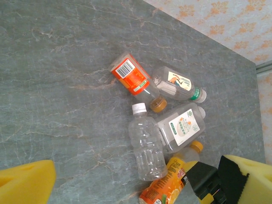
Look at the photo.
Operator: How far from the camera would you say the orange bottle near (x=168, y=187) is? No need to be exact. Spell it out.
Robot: Thirty-five centimetres.
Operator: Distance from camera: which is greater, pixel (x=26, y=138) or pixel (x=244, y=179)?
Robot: Pixel (x=26, y=138).
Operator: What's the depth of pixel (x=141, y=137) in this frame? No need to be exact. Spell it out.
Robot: Thirty-five centimetres.
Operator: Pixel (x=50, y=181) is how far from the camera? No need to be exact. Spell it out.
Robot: Nine centimetres.
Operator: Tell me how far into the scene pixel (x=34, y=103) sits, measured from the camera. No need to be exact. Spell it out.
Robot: Thirty-one centimetres.
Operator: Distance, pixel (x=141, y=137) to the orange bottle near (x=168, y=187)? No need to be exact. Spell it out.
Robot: Twelve centimetres.
